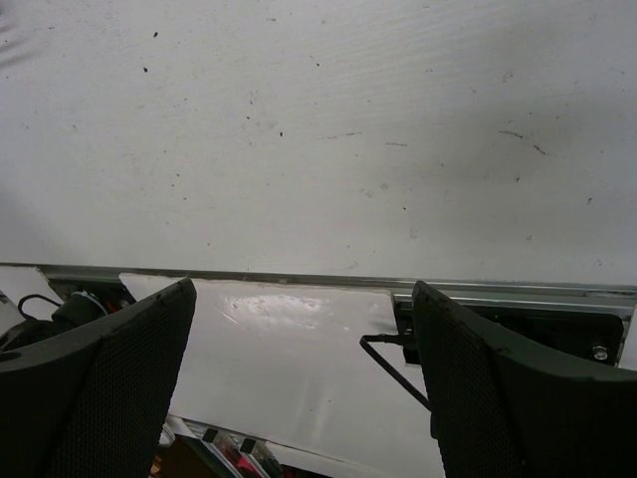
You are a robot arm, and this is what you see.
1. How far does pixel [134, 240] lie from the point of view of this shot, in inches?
Roughly 20.0 in.
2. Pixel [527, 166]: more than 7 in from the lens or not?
Yep.
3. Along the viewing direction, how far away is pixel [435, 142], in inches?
Roughly 11.4 in.
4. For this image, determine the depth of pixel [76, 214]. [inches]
Roughly 20.3 in.
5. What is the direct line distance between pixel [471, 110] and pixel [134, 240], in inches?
Roughly 17.0 in.
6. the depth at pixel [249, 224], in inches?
Roughly 16.3 in.
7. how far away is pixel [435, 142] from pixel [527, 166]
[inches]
Roughly 2.6 in.
